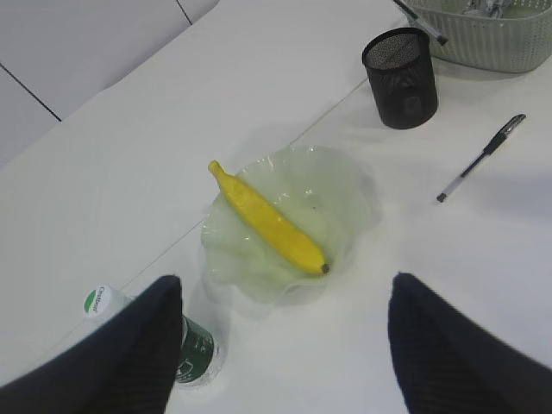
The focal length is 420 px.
Operator: Where is the plate located at (345, 194) left-right relative to the gripper fingers, and how far (mm)?
Robot: 81 millimetres to the right.
Operator: Tell me which way, left or right, the TCP should go for the bottle located at (197, 349).
Robot: Left.
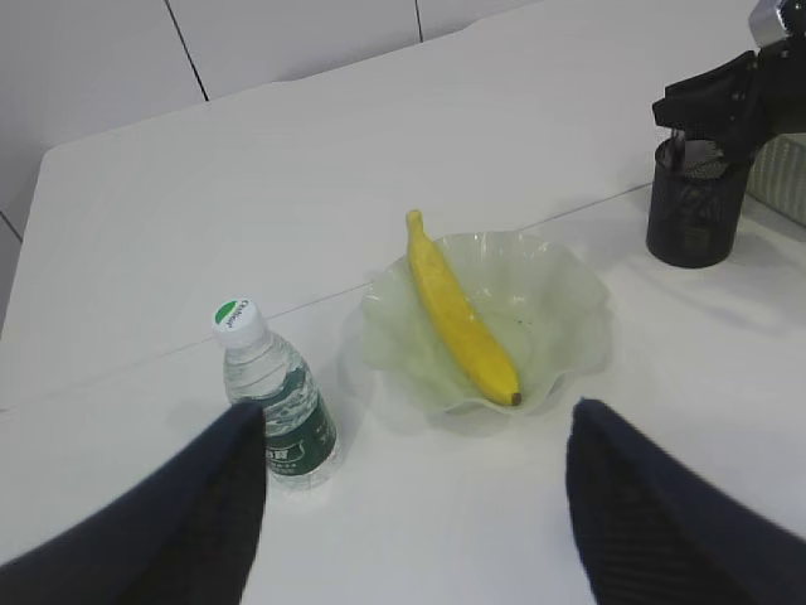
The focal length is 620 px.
Operator: Where is the bottle located at (275, 410) left-right relative to the gripper fingers, and how far (mm)?
Robot: 92 millimetres to the left.
